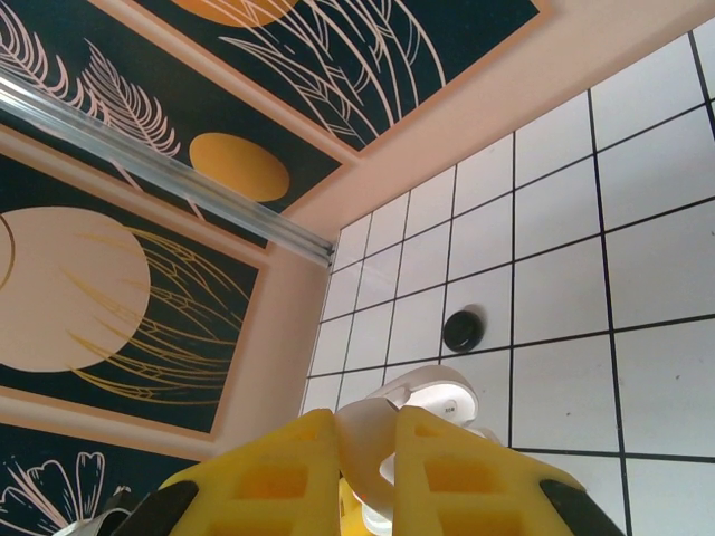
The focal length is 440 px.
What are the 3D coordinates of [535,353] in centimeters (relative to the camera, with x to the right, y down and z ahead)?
(17.4, 7.9, 42.9)

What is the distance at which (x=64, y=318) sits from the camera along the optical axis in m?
0.639

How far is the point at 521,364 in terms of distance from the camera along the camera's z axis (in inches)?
17.17

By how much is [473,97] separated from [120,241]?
0.582 metres

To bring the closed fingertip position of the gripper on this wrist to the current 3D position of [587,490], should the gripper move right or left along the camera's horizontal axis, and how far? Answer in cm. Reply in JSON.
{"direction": "right", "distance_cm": 17.9}

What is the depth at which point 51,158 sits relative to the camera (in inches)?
27.01

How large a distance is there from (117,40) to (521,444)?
67.4 centimetres

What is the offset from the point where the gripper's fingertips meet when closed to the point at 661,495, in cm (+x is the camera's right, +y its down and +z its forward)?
(21.1, 12.1, 21.2)

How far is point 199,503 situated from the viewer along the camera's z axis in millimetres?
58

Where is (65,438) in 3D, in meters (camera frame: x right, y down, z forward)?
(-0.402, 0.228, 0.601)

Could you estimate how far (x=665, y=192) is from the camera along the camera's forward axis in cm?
38.7

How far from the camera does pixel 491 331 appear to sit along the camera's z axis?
48.3cm

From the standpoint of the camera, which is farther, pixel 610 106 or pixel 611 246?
pixel 610 106

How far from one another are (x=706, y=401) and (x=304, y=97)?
21.51 inches

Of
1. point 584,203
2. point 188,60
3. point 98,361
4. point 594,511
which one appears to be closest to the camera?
point 594,511

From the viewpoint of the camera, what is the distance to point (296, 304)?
2.892ft

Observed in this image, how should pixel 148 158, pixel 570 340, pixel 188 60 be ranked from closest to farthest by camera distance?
pixel 570 340, pixel 188 60, pixel 148 158

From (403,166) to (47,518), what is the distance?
27.20 inches

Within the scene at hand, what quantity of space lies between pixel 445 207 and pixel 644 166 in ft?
0.876

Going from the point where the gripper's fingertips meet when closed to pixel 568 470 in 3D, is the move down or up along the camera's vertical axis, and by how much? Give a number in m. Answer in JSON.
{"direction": "down", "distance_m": 0.129}

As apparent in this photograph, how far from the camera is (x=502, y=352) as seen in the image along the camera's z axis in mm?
461

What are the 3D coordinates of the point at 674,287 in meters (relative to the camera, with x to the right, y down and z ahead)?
(0.255, 0.012, 0.351)

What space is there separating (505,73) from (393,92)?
0.139m

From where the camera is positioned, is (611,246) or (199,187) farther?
(199,187)

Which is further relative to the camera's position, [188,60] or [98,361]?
[98,361]

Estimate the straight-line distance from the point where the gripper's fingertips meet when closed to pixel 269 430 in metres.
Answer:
0.739

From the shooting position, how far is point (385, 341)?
24.64 inches
